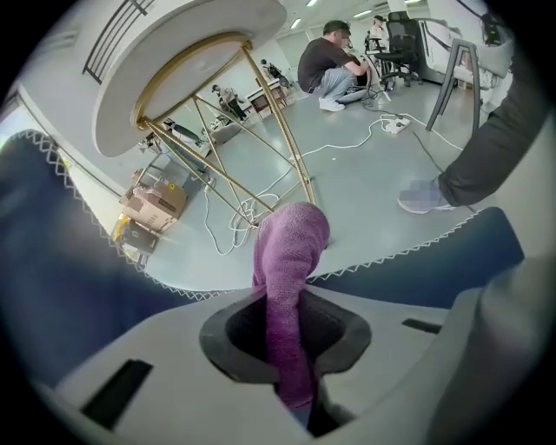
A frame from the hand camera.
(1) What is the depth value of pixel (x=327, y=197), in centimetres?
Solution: 63.1 centimetres
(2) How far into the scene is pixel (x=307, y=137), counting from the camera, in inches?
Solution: 38.2 inches
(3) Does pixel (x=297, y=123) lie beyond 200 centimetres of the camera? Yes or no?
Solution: No
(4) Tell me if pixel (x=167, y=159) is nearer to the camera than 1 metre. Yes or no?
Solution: No
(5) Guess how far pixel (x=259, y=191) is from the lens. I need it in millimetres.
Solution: 901 millimetres
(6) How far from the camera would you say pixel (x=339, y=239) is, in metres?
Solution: 0.514 metres
